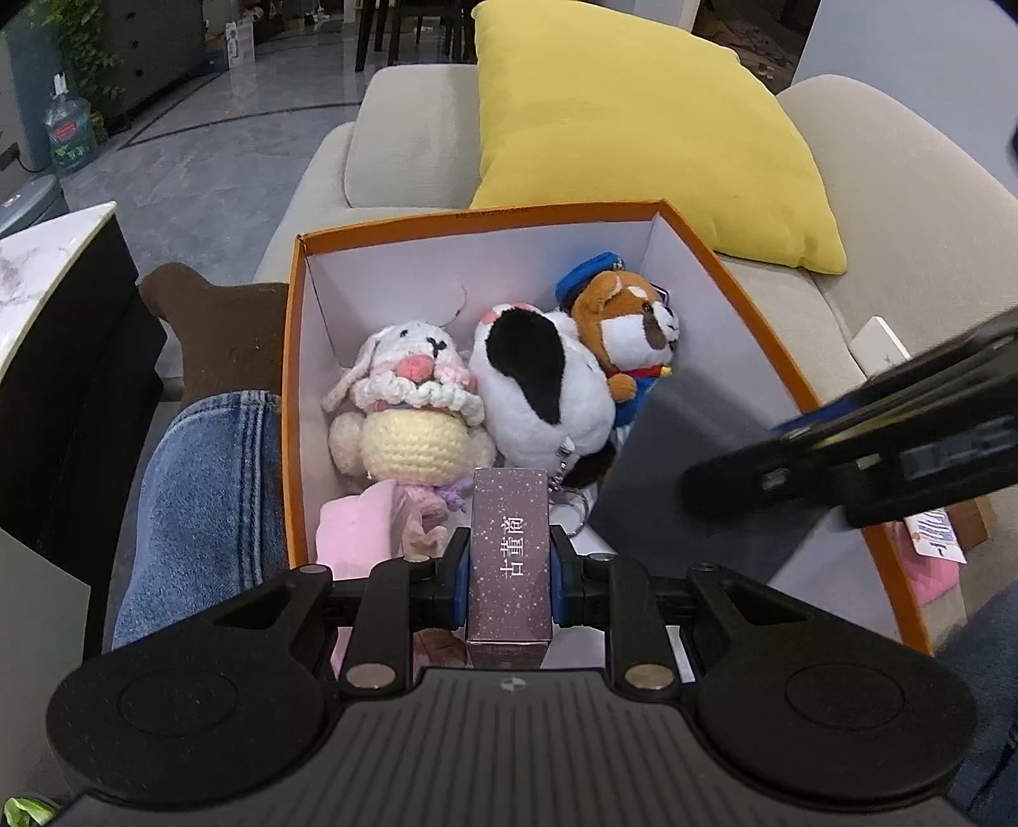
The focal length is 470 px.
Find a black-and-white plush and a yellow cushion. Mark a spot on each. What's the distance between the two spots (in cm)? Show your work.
Black-and-white plush: pixel (542, 389), depth: about 20.4 cm
Yellow cushion: pixel (599, 104), depth: about 36.6 cm
Gap across the image: about 29.7 cm
Depth gap = 36.6 - 20.4 = 16.2 cm
Total distance = sqrt(gap across the image^2 + depth gap^2) = sqrt(29.7^2 + 16.2^2) = 33.8 cm
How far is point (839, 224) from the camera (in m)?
0.441
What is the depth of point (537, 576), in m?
0.120
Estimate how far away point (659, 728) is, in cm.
4.9
